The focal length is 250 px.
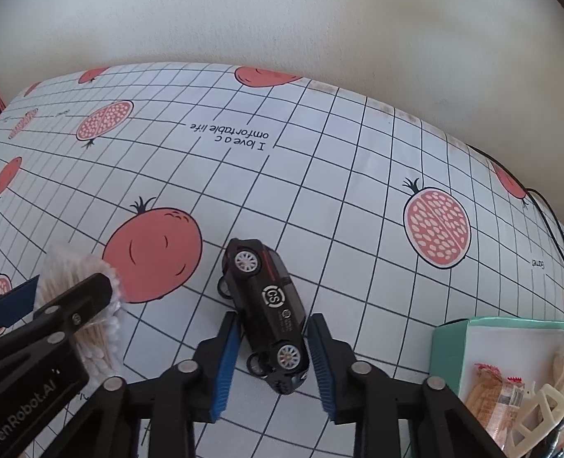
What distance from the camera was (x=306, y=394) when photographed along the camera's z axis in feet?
0.361

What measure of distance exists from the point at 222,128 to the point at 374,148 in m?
0.123

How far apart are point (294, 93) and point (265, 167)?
3.91 inches

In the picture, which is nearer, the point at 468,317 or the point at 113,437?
the point at 113,437

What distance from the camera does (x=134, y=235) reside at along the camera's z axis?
0.476 feet

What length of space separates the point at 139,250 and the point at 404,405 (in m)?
0.158

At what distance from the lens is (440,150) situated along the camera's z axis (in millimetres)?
198

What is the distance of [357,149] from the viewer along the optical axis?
0.612 feet

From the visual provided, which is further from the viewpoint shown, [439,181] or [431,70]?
[431,70]

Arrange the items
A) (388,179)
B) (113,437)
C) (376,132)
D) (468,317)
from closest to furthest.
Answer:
(113,437)
(468,317)
(388,179)
(376,132)

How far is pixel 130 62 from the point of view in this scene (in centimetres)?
32.6

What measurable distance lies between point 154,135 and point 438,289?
246mm

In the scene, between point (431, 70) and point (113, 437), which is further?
point (431, 70)

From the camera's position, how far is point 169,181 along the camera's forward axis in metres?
0.165

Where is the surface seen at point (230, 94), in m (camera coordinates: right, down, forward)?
(-0.047, -0.129, 0.213)

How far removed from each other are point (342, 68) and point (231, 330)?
0.312 metres

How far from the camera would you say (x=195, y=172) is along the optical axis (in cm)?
16.9

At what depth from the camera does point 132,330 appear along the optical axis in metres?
0.118

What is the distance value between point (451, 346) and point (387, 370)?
0.039 meters

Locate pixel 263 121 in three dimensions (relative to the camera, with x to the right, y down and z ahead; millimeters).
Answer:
(-15, -89, 195)

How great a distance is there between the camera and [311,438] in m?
0.098

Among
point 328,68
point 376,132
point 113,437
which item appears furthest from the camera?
point 328,68

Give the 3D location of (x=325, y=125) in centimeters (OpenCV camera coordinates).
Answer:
(3.6, -8.6, 19.7)
